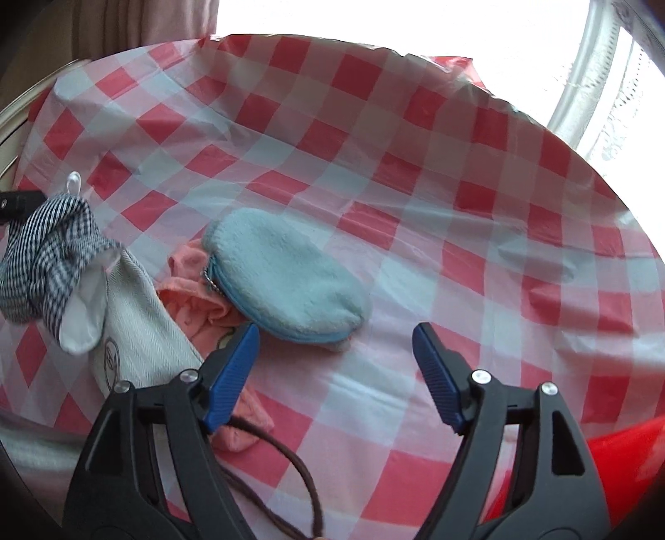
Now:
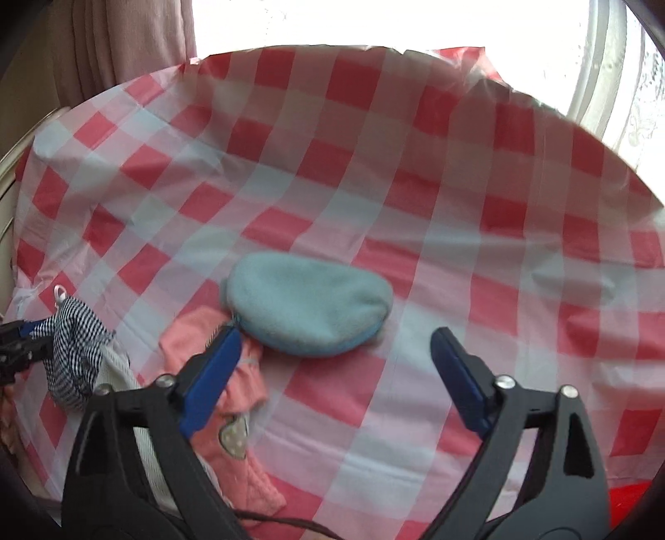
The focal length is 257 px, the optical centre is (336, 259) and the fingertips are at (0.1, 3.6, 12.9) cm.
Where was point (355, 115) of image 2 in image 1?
[355, 103]
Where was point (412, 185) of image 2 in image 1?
[397, 166]
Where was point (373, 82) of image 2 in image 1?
[374, 77]
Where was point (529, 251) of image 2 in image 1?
[496, 230]
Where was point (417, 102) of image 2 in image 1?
[409, 98]
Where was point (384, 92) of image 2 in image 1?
[382, 87]
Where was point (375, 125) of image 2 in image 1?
[370, 114]
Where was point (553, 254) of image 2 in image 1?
[518, 235]
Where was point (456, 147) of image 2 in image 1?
[439, 139]
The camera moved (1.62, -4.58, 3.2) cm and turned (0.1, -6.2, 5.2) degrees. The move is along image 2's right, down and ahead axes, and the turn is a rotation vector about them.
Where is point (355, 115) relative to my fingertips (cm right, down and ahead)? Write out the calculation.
In image 1: (355, 103)
Lens distortion: too large to triangulate
Depth ≈ 26.8 cm
Right of the camera ≈ 2.3 cm
Down from the camera ≈ -17.0 cm
Offset = (right, down, depth) − fingertips = (2.3, -17.0, 26.8) − (0.1, 3.6, 12.9) = (2.2, -20.6, 13.9) cm
If I closed now, would that point be between the fingertips? no
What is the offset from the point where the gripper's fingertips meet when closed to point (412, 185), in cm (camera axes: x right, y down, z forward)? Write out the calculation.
In image 1: (397, 166)
Lens distortion: too large to triangulate
Depth ≈ 28.0 cm
Right of the camera ≈ 8.8 cm
Down from the camera ≈ -8.6 cm
Offset = (right, down, depth) − fingertips = (8.8, -8.6, 28.0) − (0.1, 3.6, 12.9) = (8.7, -12.2, 15.1) cm
If I closed now, would that point be between the fingertips? no
